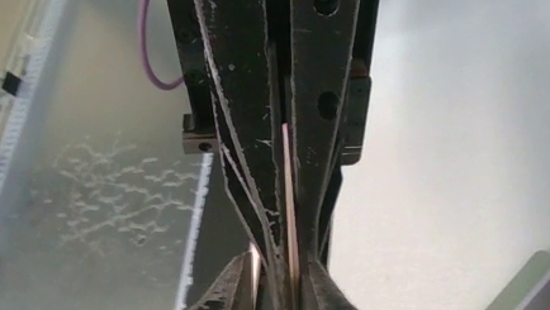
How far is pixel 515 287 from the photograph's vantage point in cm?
33.7

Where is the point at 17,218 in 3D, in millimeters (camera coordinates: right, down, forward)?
(-311, 77, 656)

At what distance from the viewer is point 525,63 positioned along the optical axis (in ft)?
1.38

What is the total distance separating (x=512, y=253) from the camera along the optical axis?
1.168 feet

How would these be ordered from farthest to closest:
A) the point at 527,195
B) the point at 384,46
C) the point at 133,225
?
the point at 133,225
the point at 384,46
the point at 527,195

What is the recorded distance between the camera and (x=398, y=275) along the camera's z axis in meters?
0.39

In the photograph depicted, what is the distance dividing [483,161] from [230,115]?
0.895ft

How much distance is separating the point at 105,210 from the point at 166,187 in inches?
3.22

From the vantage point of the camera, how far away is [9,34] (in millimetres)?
901

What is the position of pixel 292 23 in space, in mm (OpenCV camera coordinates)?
(5, -40, 174)

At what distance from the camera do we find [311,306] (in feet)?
0.34

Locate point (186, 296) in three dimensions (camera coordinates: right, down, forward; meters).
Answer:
(-0.077, 0.124, 0.470)

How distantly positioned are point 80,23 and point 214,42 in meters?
0.70

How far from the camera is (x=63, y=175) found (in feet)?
2.13

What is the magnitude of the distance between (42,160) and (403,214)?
0.48 meters

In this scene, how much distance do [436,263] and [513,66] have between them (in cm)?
16.6

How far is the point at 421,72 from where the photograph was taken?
0.46 m

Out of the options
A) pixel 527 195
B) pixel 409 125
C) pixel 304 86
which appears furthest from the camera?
pixel 409 125

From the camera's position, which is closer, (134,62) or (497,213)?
(497,213)

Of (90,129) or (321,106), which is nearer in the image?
(321,106)

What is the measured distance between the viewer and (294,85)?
0.18 m

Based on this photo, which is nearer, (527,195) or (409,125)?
(527,195)

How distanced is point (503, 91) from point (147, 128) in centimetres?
36.8
